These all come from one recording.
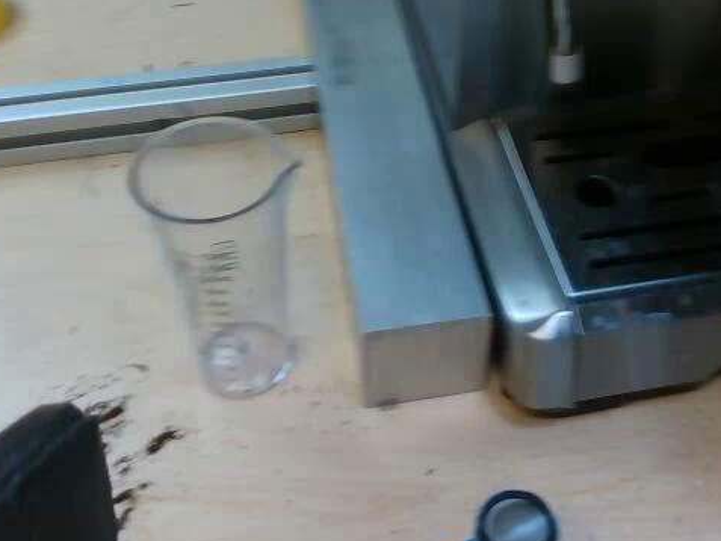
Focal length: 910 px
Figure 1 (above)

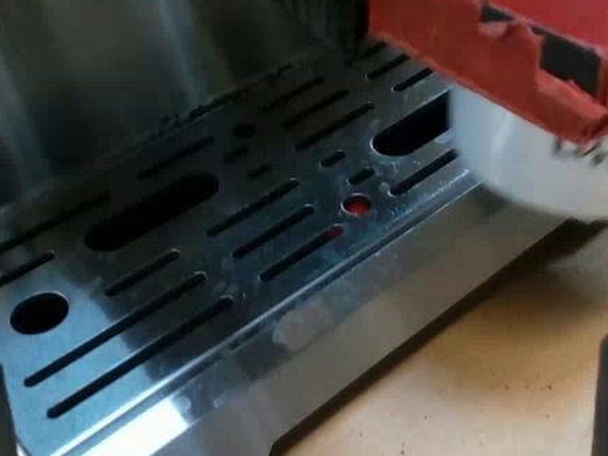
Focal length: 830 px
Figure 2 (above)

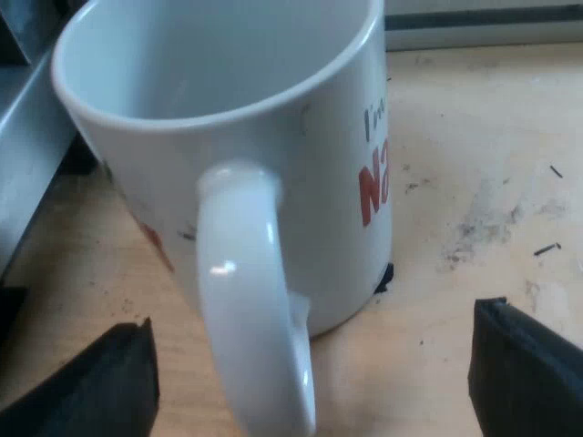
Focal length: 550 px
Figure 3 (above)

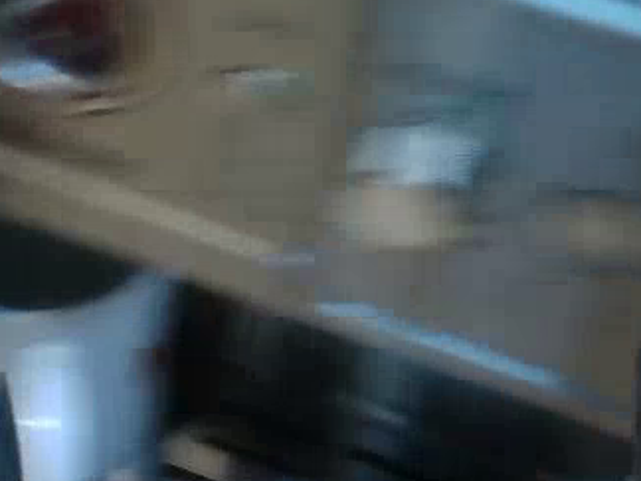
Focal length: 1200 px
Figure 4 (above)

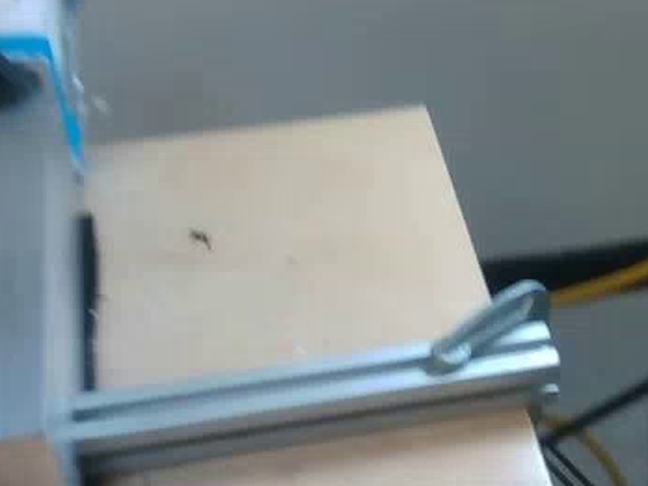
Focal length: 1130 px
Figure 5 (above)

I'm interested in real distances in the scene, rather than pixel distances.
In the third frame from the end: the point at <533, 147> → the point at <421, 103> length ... 2.1 inches
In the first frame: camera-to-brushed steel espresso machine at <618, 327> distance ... 13.7 inches
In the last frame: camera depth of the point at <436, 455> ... 22.2 inches
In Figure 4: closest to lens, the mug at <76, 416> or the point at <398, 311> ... the point at <398, 311>
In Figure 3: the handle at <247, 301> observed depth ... 4.1 inches
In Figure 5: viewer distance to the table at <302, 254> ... 27.0 inches
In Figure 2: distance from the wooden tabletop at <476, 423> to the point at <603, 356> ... 7.4 inches
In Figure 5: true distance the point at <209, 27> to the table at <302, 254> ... 24.6 inches
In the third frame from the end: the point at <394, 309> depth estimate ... 7.4 inches
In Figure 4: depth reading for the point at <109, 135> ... 9.0 inches
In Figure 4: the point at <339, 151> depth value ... 8.5 inches
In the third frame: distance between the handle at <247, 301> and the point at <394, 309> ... 3.7 inches
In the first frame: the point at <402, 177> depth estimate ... 16.2 inches
